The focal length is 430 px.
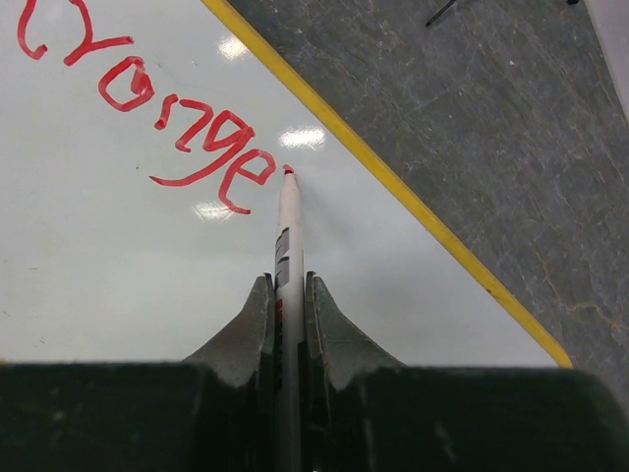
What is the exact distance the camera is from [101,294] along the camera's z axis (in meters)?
0.233

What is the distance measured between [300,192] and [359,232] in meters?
0.031

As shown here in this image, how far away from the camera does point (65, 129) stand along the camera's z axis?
188 millimetres

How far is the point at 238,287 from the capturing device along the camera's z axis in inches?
8.42

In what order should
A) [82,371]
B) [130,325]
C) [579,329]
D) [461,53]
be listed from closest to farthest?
[82,371]
[130,325]
[461,53]
[579,329]

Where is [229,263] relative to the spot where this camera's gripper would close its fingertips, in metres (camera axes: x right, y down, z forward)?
(-0.035, -0.004, 0.058)

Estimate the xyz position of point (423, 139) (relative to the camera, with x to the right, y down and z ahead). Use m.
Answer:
(0.103, -0.093, 0.411)

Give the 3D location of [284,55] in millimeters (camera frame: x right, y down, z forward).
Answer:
(-26, -157, 369)

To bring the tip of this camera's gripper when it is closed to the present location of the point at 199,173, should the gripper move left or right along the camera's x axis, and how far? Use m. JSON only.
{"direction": "left", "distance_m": 0.044}

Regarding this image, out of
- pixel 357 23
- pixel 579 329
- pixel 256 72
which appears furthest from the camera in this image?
pixel 579 329

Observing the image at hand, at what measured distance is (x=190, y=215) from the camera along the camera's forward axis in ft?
0.653

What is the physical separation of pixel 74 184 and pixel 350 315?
14.9cm

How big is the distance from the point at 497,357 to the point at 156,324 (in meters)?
0.180

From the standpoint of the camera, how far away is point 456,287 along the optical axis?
194 millimetres

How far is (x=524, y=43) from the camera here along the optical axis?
1.474 feet

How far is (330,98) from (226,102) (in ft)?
0.745

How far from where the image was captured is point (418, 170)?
409 mm

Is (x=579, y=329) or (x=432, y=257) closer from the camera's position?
(x=432, y=257)

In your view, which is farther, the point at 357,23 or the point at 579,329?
the point at 579,329

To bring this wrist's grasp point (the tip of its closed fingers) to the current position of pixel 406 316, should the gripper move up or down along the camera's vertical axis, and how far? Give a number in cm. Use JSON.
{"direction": "down", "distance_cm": 2.1}

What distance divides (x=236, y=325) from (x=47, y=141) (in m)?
0.159

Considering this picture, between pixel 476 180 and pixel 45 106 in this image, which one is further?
pixel 476 180

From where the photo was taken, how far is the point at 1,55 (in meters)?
0.176

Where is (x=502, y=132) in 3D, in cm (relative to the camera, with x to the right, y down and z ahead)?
(19.2, -10.6, 43.9)

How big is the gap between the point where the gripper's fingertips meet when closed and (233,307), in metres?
0.082

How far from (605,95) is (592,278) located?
204 millimetres

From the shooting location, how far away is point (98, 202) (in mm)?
204
